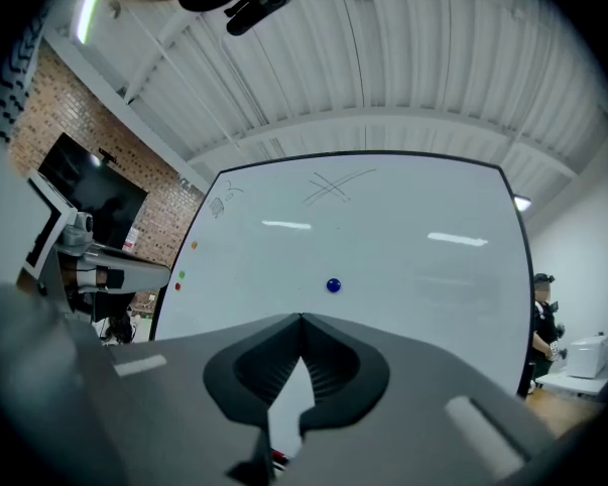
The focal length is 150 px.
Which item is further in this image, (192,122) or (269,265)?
(192,122)

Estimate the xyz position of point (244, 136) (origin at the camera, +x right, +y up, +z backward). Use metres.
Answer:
(-0.822, 1.465, -1.746)

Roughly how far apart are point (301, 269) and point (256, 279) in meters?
0.127

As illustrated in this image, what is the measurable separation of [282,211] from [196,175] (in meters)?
3.228

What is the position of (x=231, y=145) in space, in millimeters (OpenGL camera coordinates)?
(-1079, 1439, -1882)

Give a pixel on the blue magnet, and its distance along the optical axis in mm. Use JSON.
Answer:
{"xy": [333, 286], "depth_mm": 316}

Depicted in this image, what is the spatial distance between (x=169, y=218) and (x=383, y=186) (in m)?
3.245

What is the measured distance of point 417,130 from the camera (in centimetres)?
128.3

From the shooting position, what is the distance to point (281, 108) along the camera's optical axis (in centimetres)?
142.0

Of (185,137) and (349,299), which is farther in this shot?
(185,137)

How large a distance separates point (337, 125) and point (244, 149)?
1392 mm

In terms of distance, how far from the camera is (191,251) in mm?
534

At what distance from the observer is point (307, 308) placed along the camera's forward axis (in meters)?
0.317

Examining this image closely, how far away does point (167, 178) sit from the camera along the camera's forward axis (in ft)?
6.677

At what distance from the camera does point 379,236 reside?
0.327m

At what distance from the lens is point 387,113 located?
111.3 centimetres

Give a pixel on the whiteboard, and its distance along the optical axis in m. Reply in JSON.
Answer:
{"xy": [401, 271], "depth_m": 0.282}

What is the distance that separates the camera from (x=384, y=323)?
0.256m

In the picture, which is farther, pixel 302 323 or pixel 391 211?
pixel 391 211
